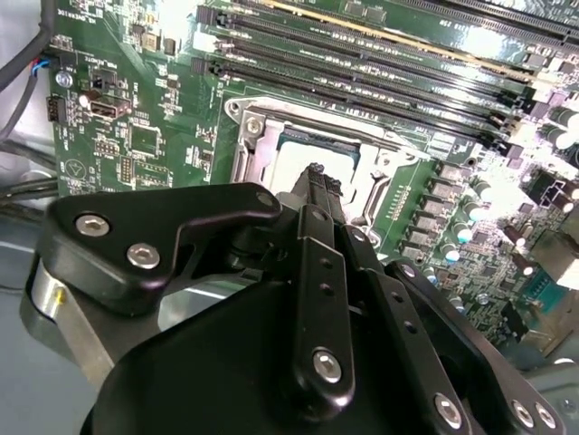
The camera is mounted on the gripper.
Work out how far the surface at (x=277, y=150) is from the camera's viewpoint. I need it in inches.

About 7.3 inches.

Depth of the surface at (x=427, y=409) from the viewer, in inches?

About 2.5 inches.

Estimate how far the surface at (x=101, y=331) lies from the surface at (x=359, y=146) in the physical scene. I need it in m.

About 0.148 metres.

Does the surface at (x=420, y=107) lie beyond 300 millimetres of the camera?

No.

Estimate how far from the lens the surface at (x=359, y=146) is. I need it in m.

About 0.183 metres.

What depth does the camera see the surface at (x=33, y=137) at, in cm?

About 21.5 centimetres.

